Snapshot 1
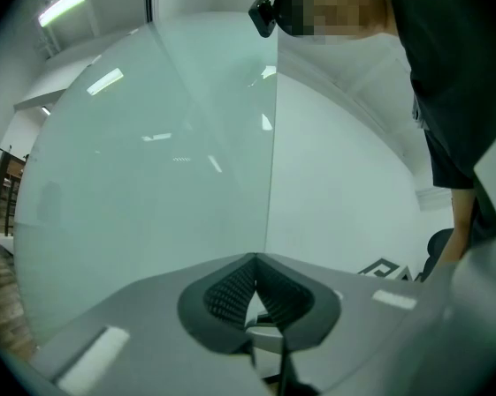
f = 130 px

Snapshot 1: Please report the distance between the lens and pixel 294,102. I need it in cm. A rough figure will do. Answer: roughly 66 centimeters
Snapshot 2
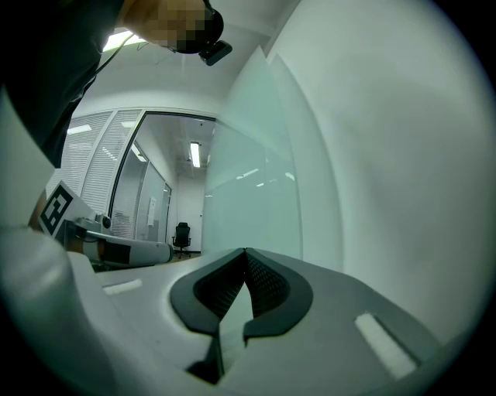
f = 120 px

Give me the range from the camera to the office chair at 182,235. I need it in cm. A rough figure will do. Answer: roughly 305 centimeters
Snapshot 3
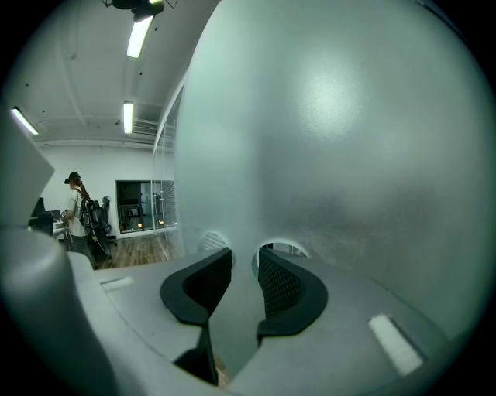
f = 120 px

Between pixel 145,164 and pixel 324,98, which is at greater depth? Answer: pixel 145,164
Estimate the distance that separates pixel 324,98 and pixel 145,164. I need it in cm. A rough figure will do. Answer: roughly 428 centimeters
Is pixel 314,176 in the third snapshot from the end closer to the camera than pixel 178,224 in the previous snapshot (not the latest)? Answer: yep
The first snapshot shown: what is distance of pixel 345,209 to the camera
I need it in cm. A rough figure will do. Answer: roughly 63 centimeters
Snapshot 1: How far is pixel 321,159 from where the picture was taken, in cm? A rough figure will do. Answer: roughly 63 centimeters
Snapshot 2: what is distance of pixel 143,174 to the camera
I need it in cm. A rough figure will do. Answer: roughly 167 centimeters
